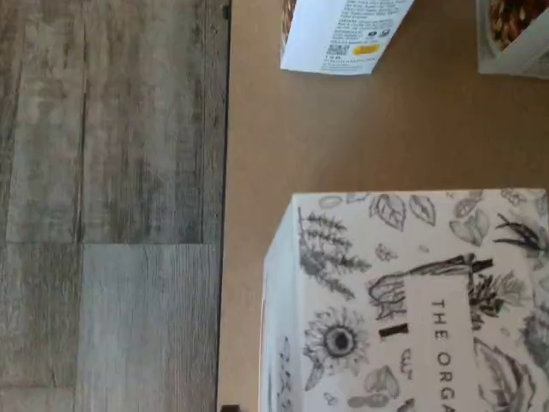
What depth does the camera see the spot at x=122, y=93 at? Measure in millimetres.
approximately 390mm
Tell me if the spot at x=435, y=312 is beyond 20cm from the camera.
no
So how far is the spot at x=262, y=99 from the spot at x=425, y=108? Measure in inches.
approximately 4.1in
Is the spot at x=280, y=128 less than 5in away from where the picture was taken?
no
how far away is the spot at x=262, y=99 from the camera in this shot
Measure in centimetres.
approximately 32.1cm
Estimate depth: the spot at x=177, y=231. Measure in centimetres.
approximately 37.5cm
